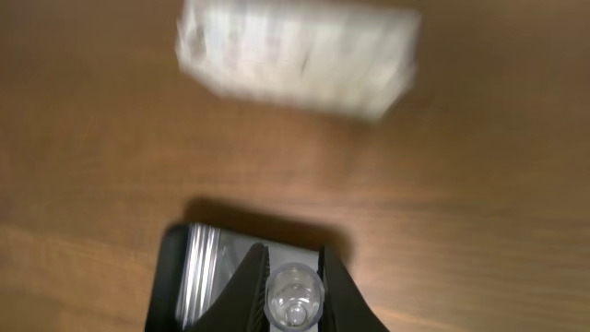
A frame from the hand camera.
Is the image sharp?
No, it's quite blurry.
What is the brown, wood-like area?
A tabletop or similar flat surface.
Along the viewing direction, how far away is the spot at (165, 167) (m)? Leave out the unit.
0.352
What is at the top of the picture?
It is a blurry white, block-like object.
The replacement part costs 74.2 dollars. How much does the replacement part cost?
The replacement part costs 74.2 dollars.
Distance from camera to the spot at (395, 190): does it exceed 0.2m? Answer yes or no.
Yes.
